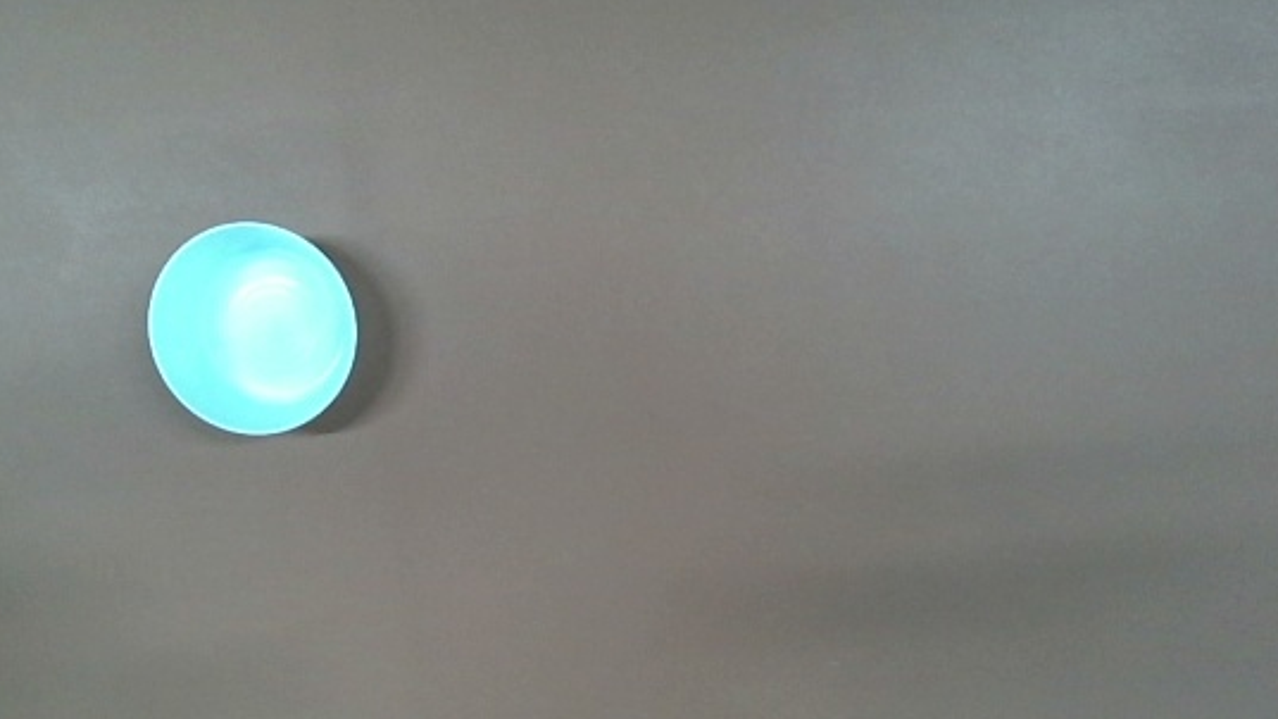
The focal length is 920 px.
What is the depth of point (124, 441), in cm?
57.6
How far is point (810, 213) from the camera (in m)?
0.542
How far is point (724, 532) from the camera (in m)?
0.576
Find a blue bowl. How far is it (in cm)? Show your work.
Pixel: (251, 310)
Endpoints: (252, 222), (252, 434)
Size in pixels = 434 - 222 = 212 px
Physical size ≈ 12.3 cm
Depth = focal length × physical size / size in pixels = 920 × 12.3 / 212 = 53.4 cm
